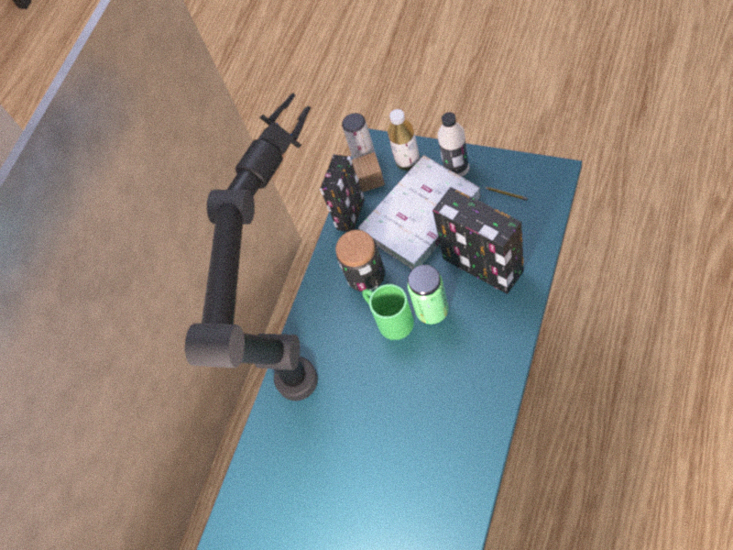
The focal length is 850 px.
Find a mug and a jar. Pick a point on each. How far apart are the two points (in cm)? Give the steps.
Mug: at (388, 306), depth ≈ 174.7 cm
Jar: at (428, 294), depth ≈ 161.8 cm
Offset across the image ≈ 7.8 cm
Depth offset = 174.7 - 161.8 = 12.9 cm
Straight-line distance = √(offset across the image² + depth offset²) = √(7.8² + 12.9²) = 15.1 cm
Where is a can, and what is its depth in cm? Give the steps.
Location: (357, 135)
Opposite edges: (350, 113), (364, 155)
Span in the image = √((364 - 350)² + (155 - 113)²) = 44 px
Physical span ≈ 10.0 cm
Depth = focal length × physical span / span in the image = 850 × 10.0 / 44 = 193.2 cm
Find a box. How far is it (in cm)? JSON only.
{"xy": [343, 192], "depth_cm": 176.2}
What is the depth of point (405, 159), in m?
1.881
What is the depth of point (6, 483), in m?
1.579
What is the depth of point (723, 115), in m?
2.619
